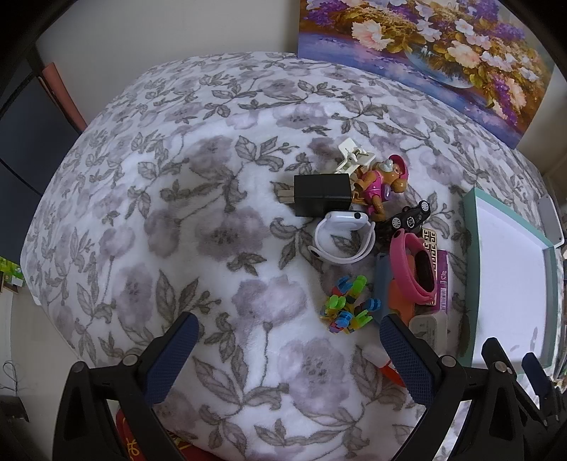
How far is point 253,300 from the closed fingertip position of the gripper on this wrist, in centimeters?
6.8

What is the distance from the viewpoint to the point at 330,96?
0.938ft

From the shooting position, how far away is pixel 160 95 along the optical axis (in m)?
0.318

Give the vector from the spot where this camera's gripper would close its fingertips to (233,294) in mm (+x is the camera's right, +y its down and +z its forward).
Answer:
(-49, 6, 61)

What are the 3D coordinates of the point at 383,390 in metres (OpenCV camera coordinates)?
(0.091, 0.133, 0.158)

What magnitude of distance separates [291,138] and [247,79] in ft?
0.665

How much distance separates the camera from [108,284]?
0.633ft

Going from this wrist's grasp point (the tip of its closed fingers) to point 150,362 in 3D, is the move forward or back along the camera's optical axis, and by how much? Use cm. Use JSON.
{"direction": "back", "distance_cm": 6.8}

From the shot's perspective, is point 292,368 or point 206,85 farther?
point 206,85

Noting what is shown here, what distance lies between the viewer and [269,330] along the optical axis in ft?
0.595

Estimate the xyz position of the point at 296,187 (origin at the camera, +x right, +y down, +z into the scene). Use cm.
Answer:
(0.8, -5.4, 18.6)

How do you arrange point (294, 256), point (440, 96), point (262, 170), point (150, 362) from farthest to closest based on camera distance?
point (440, 96), point (262, 170), point (294, 256), point (150, 362)

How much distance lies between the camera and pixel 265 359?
0.173 m

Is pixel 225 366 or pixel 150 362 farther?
pixel 225 366

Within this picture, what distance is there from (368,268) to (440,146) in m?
0.252

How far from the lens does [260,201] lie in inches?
8.76

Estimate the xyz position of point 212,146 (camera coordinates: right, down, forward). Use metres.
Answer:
(-0.098, -0.135, 0.250)

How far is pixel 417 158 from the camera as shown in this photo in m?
0.242

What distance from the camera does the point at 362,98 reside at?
28.4 centimetres

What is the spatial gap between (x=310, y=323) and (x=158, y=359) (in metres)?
0.139

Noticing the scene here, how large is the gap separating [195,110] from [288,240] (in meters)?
0.281

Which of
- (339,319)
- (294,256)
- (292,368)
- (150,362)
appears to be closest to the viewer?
(150,362)

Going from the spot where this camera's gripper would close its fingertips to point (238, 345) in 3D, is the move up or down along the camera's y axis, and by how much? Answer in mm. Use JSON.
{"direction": "down", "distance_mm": 50}

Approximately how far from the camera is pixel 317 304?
7.42 inches

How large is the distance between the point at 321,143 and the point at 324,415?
299 mm

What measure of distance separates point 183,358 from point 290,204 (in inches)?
6.92

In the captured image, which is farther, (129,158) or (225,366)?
(129,158)
